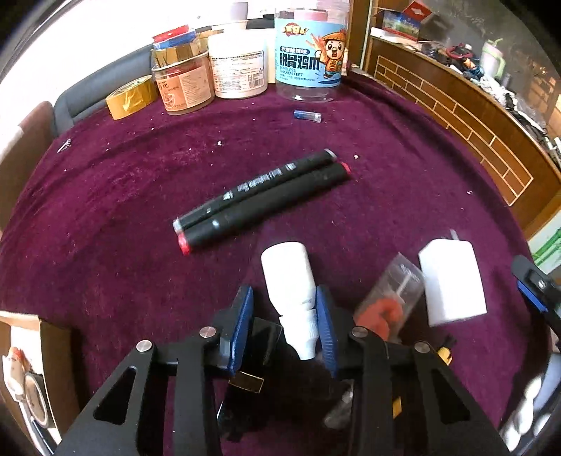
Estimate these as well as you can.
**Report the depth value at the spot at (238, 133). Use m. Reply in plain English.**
I'd estimate 0.217 m.

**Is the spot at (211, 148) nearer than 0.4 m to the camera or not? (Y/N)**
Y

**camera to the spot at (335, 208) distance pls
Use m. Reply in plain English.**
Around 0.165 m.

